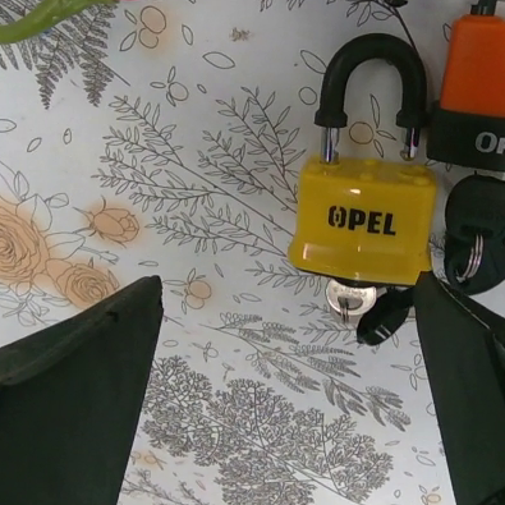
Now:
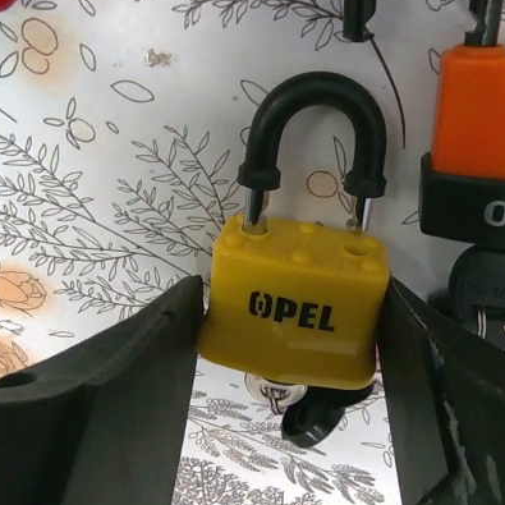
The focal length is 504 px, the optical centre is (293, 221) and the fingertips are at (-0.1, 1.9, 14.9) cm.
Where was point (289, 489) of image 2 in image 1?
[329, 410]
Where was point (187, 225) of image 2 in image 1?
[254, 168]
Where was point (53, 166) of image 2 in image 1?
[154, 121]
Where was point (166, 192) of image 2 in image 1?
[240, 140]
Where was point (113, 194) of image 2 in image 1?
[198, 143]
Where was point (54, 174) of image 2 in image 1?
[154, 127]
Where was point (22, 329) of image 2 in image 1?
[117, 259]
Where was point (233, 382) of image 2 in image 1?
[285, 307]
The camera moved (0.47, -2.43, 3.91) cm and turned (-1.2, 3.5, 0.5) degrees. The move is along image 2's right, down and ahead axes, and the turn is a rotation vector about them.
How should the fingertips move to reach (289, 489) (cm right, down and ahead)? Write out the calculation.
Same point in image 1: (329, 410)
Lens distortion: small
Corrected for the turn = (329, 410) rotated by (1.2, -3.5, -0.5) degrees = (300, 397)
Disparity in y = 397 − 489 = -92 px
Pixels from centre = 397 − 221 = 176 px
Depth = (focal length × move down − pixels from centre × move ahead) / disparity = (504 × (-2.43) − 176 × 3.91) / (-92) = (-1224.72 − 688.16) / (-92) = -1912.88 / (-92) = 20.8 cm
Right of the camera = (x − centre x) × depth / focal length = (289 − 293) × 20.8 / 504 = -0.2 cm
Down from the camera = (y − centre y) × depth / focal length = (489 − 221) × 20.8 / 504 = 11.1 cm
From the fingertips = (right, down, depth) − fingertips = (-0.2, 11.1, 20.8) − (-0.1, 1.9, 14.9) = (-0.1, 9.2, 5.9) cm
Between the fingers? no
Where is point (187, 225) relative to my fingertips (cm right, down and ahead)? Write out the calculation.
Same point in image 1: (254, 168)
Lens distortion: small
Corrected for the turn = (254, 168) rotated by (1.2, -3.5, -0.5) degrees = (222, 157)
Disparity in y = 157 − 225 = -68 px
Pixels from centre = 157 − 221 = -64 px
Depth = (focal length × move down − pixels from centre × move ahead) / disparity = (504 × (-2.43) − (-64) × 3.91) / (-68) = (-1224.72 − (-250.24)) / (-68) = -974.48 / (-68) = 14.3 cm
Right of the camera = (x − centre x) × depth / focal length = (187 − 293) × 14.3 / 504 = -3.0 cm
Down from the camera = (y − centre y) × depth / focal length = (225 − 221) × 14.3 / 504 = 0.1 cm
From the fingertips = (right, down, depth) − fingertips = (-3.0, 0.1, 14.3) − (-0.1, 1.9, 14.9) = (-2.9, -1.8, -0.6) cm
Between the fingers? maybe
